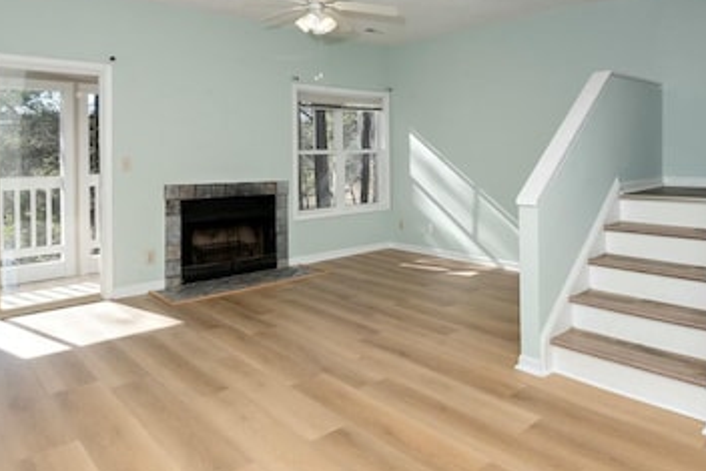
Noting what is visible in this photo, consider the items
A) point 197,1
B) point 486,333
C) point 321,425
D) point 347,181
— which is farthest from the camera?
point 347,181

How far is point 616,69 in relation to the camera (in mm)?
4361

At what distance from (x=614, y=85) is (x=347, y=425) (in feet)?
9.50

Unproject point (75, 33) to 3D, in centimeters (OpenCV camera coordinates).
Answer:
(-237, -181, 468)

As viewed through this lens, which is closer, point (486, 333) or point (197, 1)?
point (486, 333)

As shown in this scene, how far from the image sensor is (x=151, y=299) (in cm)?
514

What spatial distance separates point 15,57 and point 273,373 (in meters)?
3.47

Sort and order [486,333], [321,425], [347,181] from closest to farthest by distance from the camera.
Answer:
[321,425]
[486,333]
[347,181]

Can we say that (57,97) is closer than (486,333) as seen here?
No

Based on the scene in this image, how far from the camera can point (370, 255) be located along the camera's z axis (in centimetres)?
664

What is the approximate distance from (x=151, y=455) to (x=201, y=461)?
24cm

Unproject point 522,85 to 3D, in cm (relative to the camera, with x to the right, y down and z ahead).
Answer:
(193, -169, 521)

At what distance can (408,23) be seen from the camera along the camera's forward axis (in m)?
5.42

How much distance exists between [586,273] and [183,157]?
4.05 m

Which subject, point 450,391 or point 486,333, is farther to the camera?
point 486,333

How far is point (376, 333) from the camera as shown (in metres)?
3.83

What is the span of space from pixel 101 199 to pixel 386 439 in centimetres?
385

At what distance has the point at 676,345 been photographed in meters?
2.62

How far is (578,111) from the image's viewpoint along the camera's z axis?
10.0 ft

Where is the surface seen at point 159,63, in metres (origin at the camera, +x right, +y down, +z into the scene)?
(-1.82, -1.72, 5.10)

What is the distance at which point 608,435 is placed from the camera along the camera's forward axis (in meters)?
2.30

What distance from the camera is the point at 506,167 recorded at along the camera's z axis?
5.52m

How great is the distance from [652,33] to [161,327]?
4918 mm
